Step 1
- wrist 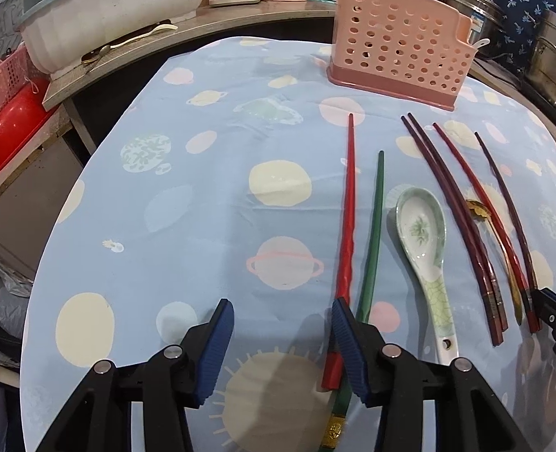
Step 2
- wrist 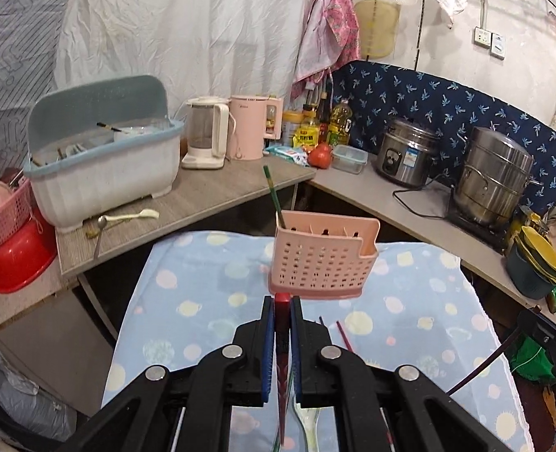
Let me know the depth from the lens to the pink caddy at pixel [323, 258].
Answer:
about 407 mm
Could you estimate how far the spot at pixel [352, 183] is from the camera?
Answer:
about 901 mm
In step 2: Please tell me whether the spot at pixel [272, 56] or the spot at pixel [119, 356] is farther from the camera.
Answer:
the spot at pixel [272, 56]
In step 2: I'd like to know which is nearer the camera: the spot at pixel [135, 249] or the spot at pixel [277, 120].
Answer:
the spot at pixel [135, 249]
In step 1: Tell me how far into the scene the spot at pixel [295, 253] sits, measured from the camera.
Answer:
about 153 mm
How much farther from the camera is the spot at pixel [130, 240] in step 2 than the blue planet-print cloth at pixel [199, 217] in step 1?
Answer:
286 mm
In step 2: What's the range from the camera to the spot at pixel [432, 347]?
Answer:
about 365 mm
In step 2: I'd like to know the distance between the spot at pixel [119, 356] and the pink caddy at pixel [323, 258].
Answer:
about 373 mm
